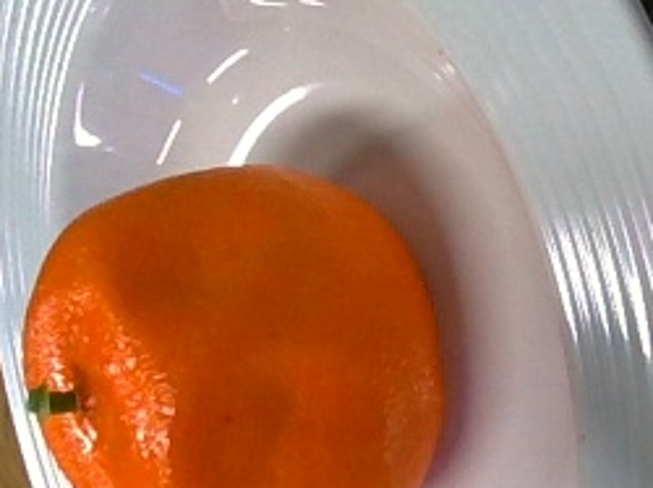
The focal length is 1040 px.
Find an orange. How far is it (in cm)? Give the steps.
Location: (233, 350)
Opposite edges: (24, 373), (440, 373)
Span in the image = 440 - 24 = 416 px
Actual span ≈ 6.8 cm
Distance = focal length × actual span / span in the image = 1040 × 6.8 / 416 = 17.0 cm
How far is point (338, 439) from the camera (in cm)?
16.1
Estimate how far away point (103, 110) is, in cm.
22.3
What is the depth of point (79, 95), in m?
0.223
